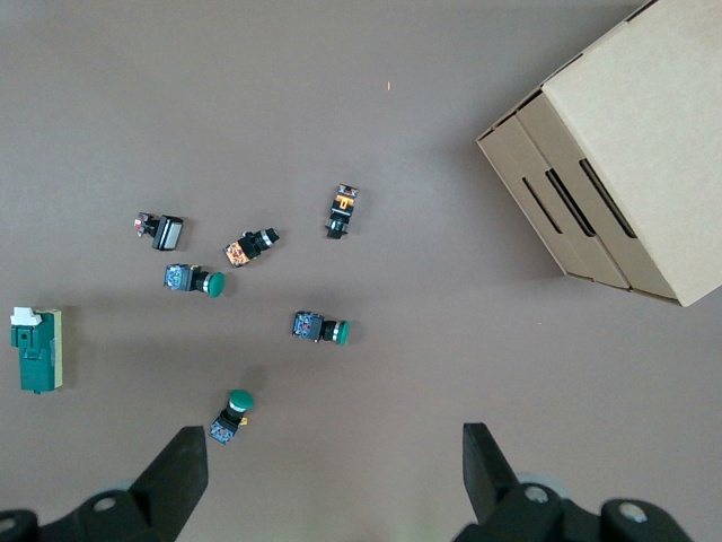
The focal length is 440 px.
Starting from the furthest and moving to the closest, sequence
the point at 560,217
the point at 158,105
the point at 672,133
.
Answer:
the point at 158,105 > the point at 560,217 > the point at 672,133

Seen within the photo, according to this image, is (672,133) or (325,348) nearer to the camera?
(672,133)

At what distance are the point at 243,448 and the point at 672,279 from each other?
622mm

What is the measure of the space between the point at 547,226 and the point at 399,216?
20.4 cm

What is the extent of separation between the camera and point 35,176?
0.648 metres

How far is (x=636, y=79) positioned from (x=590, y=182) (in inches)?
3.64

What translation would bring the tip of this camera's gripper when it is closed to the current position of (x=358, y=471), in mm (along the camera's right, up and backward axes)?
(2, -256, -528)

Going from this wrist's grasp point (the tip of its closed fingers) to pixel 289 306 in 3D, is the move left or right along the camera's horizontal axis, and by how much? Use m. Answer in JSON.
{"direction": "left", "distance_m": 0.102}

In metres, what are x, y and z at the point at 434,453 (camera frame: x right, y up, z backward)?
(0.113, -0.285, -0.687)

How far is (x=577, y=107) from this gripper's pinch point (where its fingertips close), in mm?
359

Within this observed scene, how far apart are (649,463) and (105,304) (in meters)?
0.885

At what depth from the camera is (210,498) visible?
0.702 metres

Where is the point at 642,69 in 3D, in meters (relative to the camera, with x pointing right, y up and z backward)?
(0.243, 0.177, -0.376)

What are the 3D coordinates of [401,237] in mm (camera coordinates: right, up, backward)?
(56, 52, -649)

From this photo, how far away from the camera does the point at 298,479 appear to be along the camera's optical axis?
0.695 metres

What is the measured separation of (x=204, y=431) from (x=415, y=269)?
0.419 meters

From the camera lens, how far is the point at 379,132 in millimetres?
632

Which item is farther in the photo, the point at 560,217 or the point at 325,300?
the point at 325,300

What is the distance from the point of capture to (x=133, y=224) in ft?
2.144

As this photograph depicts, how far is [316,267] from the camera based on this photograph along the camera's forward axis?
656 millimetres

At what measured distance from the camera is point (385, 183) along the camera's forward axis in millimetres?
640

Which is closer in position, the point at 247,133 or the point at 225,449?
the point at 247,133

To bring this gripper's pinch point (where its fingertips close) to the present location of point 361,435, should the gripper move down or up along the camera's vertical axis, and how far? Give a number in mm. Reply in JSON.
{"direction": "down", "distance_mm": 196}

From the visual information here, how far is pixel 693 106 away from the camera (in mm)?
379

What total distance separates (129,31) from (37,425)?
625 mm

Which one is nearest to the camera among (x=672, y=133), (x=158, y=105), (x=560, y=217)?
(x=672, y=133)

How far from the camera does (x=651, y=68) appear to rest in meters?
0.376
